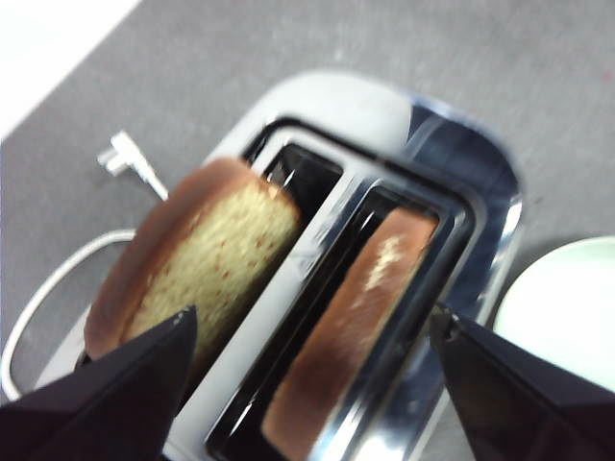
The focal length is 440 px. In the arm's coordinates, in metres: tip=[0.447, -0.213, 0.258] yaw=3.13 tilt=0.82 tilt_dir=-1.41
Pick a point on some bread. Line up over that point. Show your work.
Bread: pixel (348, 336)
Spot straight below the gripper: (323, 331)
Offset right in the picture ≈ 0.008 m
Offset up in the picture ≈ -0.003 m
Picture right, in the arm's axes = (cos(yaw), sin(yaw)) = (cos(3.13), sin(3.13)) = (-1.000, 0.012)
Picture up, in the arm's axes = (-sin(yaw), cos(yaw)) = (-0.012, -1.000)
Move = offset right · picture right + offset up · picture up = 0.008 · (-1.000, 0.012) + (-0.003) · (-0.012, -1.000) = (-0.008, 0.003) m
Goal = tip + move = (0.447, -0.213) + (-0.008, 0.003) = (0.439, -0.210) m
Length of the move = √((-0.008)² + 0.003²) = 0.009 m
Lined up to begin with (within 0.02 m)? 0.009 < 0.02, so yes
